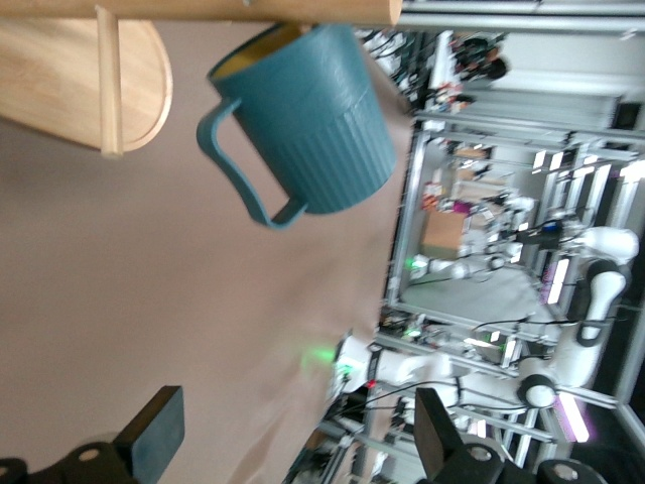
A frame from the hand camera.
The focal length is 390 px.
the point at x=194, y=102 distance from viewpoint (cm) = 47.2
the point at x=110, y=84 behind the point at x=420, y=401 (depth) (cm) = 6.3
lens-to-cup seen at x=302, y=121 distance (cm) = 19.9
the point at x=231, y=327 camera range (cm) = 66.5
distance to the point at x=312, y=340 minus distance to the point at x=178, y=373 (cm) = 57.9
